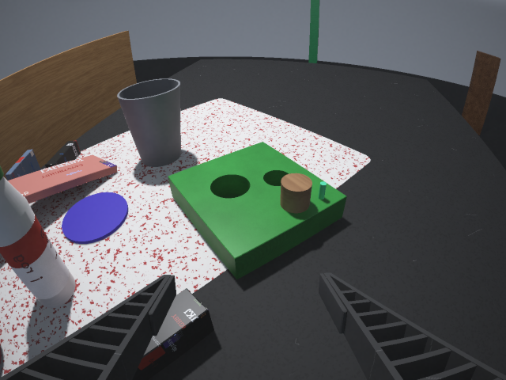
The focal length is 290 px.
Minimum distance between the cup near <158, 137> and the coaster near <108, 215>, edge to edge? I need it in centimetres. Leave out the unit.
7
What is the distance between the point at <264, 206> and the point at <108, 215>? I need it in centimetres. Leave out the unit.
18
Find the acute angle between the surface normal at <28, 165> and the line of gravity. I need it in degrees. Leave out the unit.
90
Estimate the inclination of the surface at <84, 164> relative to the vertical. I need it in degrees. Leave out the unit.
75
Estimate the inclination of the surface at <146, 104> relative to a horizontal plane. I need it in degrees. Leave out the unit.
83
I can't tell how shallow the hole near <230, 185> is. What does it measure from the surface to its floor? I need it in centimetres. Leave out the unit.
3
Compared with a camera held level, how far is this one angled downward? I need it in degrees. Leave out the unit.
37
